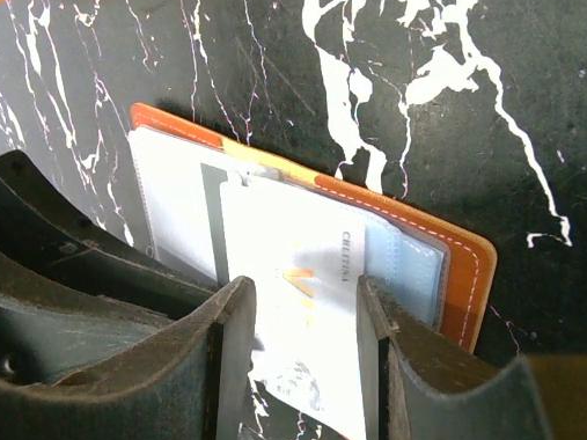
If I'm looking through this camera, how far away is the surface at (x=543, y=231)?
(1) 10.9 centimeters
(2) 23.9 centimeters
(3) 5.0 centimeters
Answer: (1) 10.9 centimeters
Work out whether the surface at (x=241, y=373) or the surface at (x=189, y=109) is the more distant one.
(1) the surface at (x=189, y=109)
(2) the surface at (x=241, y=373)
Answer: (1) the surface at (x=189, y=109)
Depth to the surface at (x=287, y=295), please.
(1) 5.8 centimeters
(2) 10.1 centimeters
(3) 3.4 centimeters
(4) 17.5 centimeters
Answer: (4) 17.5 centimeters
